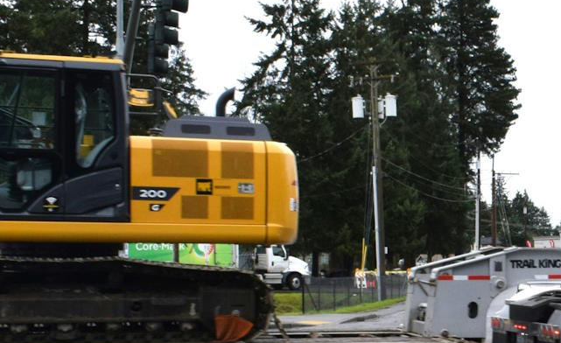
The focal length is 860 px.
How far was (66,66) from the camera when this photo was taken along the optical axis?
8770 millimetres

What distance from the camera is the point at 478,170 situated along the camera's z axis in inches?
2396

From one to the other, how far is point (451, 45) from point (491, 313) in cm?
7037

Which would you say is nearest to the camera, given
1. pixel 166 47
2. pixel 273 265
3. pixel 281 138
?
pixel 166 47

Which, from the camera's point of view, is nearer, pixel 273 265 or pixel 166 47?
pixel 166 47

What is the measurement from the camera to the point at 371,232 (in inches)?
2353

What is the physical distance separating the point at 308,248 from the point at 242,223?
168 feet

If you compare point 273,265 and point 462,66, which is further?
point 462,66

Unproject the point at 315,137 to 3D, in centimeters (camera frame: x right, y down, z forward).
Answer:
(238, -230, 5910)

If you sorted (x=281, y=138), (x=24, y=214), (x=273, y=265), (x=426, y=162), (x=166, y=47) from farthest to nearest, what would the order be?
(x=426, y=162) → (x=281, y=138) → (x=273, y=265) → (x=166, y=47) → (x=24, y=214)

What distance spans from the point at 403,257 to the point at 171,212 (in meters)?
54.4

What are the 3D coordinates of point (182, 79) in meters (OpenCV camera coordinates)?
(-7.06, -6.65, 62.02)

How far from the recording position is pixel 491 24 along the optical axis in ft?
257

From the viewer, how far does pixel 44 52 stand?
34.0m

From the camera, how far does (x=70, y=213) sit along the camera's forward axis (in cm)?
867

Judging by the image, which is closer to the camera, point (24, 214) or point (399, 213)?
point (24, 214)

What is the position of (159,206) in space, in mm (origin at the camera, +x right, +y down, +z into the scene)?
(-1244, 365, 8845)

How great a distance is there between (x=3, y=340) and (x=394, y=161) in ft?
178

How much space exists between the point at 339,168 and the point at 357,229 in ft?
14.4

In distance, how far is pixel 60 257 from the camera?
29.5ft

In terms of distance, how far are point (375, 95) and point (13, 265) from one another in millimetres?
31853

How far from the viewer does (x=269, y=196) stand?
9165 mm

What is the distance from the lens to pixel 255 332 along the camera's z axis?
9.29 m
